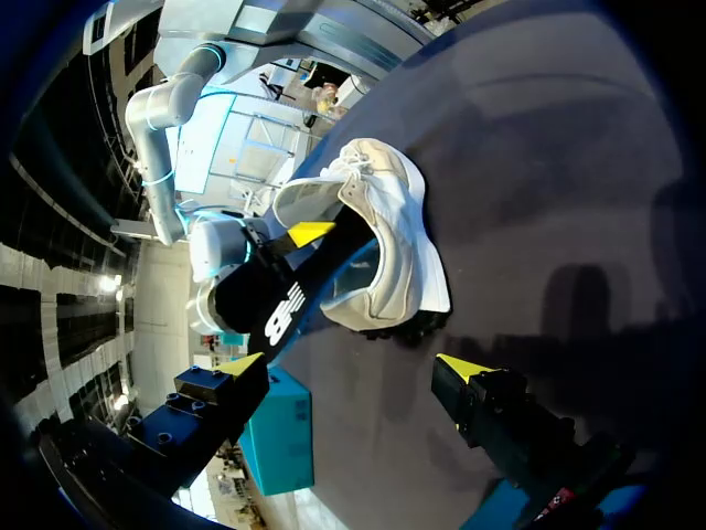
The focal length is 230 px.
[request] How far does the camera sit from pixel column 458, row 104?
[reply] 22.2cm
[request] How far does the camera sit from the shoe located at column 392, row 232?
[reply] 20.5cm
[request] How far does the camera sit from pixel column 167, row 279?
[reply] 522.9cm
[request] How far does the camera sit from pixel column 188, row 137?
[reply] 144.1cm
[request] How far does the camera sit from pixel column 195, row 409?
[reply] 5.2cm
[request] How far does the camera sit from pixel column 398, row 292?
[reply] 20.2cm
